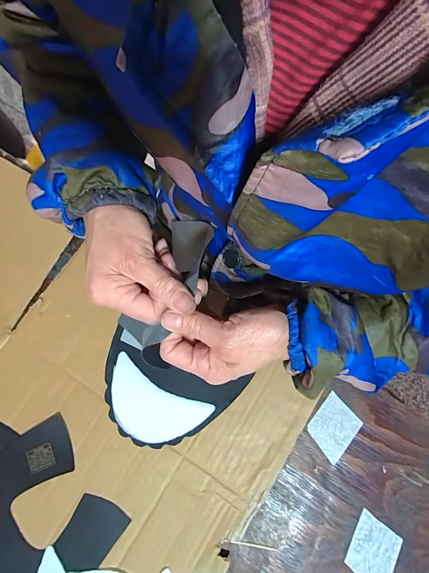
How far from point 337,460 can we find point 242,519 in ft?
0.405

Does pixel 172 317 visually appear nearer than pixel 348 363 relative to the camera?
No

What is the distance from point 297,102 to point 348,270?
102 millimetres

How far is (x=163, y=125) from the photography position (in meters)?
0.149

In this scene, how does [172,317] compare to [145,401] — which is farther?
[145,401]

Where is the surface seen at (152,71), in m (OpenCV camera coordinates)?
(-0.026, -0.090, 0.139)

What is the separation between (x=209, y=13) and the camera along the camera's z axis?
13.0 cm

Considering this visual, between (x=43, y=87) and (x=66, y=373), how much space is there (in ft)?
0.967

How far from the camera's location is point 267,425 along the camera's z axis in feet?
1.163

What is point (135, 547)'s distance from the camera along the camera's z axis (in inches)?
12.95

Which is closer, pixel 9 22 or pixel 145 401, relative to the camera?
pixel 9 22

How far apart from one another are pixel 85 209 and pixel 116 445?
0.874 feet

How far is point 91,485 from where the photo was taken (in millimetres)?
350

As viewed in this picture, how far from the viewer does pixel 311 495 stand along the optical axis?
339mm

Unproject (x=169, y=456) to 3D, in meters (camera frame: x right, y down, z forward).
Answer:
(-0.051, 0.195, 0.354)

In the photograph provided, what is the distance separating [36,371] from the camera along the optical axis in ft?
1.292

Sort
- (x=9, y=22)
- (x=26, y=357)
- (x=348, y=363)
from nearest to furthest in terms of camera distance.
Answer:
(x=348, y=363) < (x=9, y=22) < (x=26, y=357)

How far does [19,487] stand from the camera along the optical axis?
35.4 centimetres

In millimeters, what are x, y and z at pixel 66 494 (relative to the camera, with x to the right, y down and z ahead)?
(-164, 232, 349)

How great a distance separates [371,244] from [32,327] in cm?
39.9

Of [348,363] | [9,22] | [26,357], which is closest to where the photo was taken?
[348,363]

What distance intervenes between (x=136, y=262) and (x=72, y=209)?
0.069m

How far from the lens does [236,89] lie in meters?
0.146
